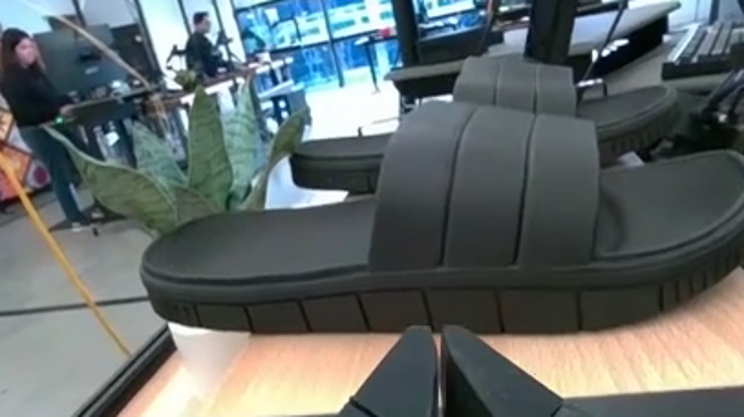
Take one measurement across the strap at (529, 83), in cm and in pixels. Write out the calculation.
Actual size ≈ 7.4 cm
Endpoints: (460, 74), (574, 90)
Size in the image = √((574 - 460)² + (90 - 74)²) = 115 px
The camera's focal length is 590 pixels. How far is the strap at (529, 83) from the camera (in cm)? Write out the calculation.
Depth = focal length × actual size / size in the image = 590 × 7.4 / 115 = 38.0 cm
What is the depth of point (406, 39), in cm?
124.7
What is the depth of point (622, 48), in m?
1.148
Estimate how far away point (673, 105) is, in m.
0.356
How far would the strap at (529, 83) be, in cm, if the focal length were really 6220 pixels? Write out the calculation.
Depth = focal length × actual size / size in the image = 6220 × 7.4 / 115 = 400.2 cm
